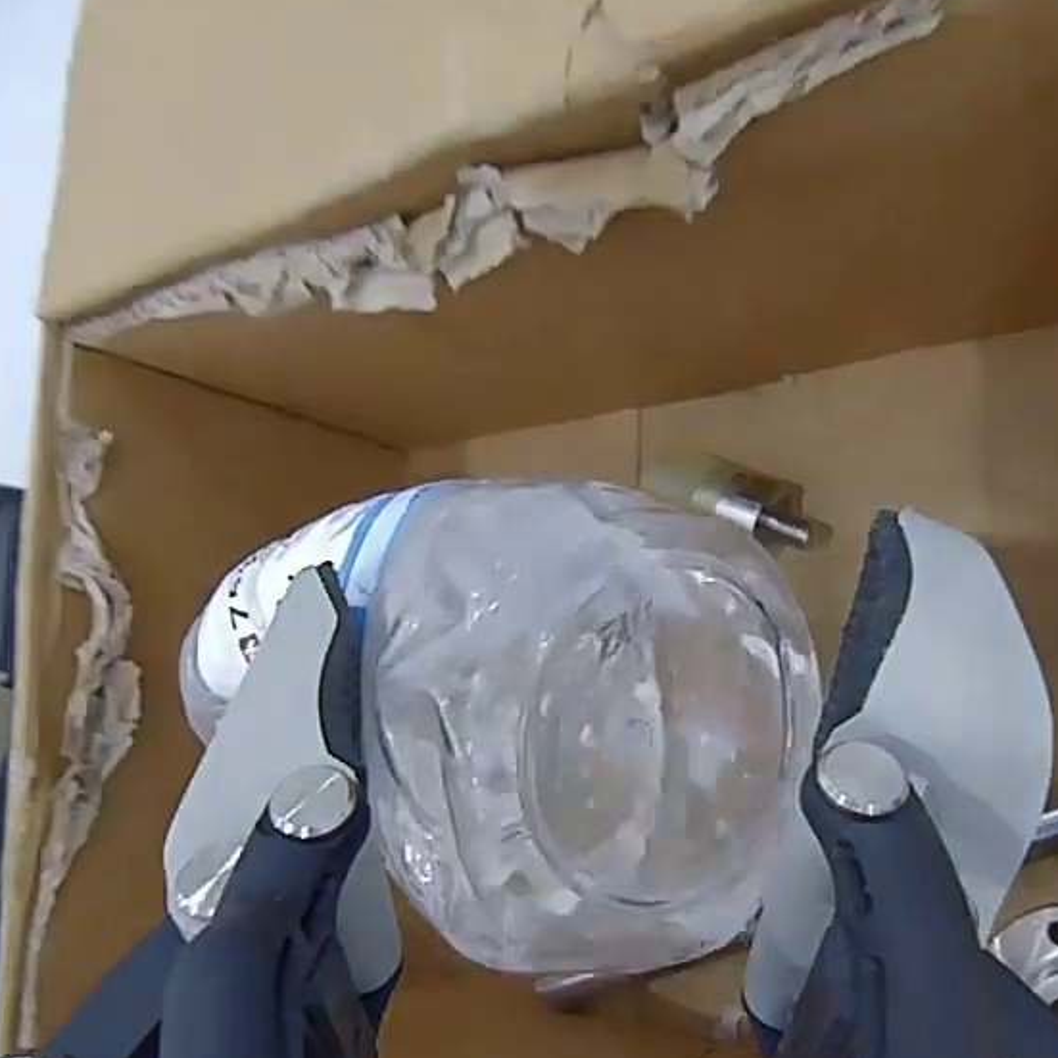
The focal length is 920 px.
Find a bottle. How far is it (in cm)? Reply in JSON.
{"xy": [590, 674], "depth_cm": 12.1}
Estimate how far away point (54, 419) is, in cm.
27.1
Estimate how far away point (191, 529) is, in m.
0.300
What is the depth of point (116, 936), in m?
0.269
